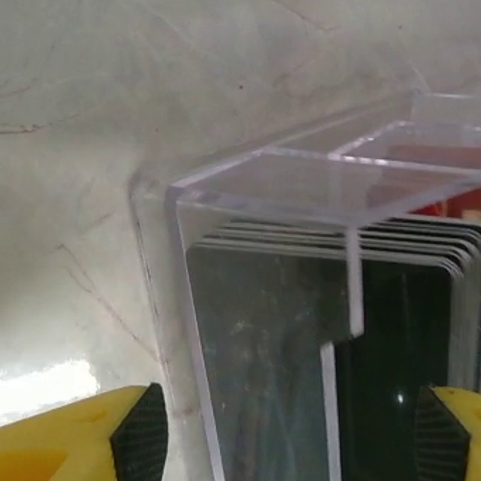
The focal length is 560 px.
* **end effector advance needed to reach the case seen at x=230, y=388:** 1.1 inches
* **end effector lateral offset to the case seen at x=230, y=388:** Left 0.5 inches
